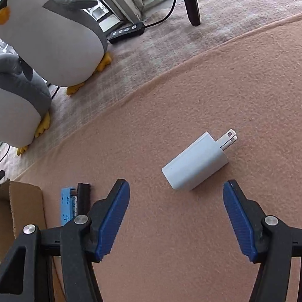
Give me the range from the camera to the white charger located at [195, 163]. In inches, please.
5.3 inches.

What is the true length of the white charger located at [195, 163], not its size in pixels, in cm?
6.3 centimeters.

